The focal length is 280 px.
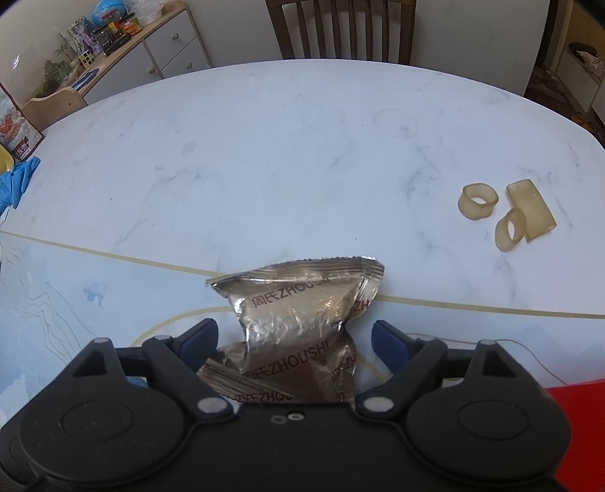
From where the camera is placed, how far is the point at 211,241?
0.210 meters

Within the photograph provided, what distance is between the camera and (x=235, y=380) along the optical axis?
124 mm

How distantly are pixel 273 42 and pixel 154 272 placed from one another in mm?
1002

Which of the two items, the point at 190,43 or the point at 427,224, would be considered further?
the point at 190,43

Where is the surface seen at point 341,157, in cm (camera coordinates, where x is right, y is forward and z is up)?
(3.7, 22.4, 8.4)

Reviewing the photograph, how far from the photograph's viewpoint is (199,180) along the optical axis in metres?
0.240

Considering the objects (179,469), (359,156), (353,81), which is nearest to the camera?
(179,469)

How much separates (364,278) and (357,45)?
948 millimetres

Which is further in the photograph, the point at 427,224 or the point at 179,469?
the point at 427,224

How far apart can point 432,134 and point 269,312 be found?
0.715 ft

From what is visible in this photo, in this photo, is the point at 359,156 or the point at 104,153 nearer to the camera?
the point at 359,156

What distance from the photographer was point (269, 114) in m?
0.263

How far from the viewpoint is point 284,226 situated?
0.205m

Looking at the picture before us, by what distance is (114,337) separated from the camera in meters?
0.190

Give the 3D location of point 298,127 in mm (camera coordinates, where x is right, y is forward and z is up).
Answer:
(1, 247, 124)

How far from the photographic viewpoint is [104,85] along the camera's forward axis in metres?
0.476

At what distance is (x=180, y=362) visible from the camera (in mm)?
73

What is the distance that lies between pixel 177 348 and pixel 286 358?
4.9 centimetres

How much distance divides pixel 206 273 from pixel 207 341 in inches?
3.36

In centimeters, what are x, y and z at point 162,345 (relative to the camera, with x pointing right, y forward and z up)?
(-4.5, 8.3, -2.9)

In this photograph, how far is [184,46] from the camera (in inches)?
28.45

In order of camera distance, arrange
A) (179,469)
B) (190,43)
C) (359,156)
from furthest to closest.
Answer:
1. (190,43)
2. (359,156)
3. (179,469)

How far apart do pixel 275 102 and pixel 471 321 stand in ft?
0.906
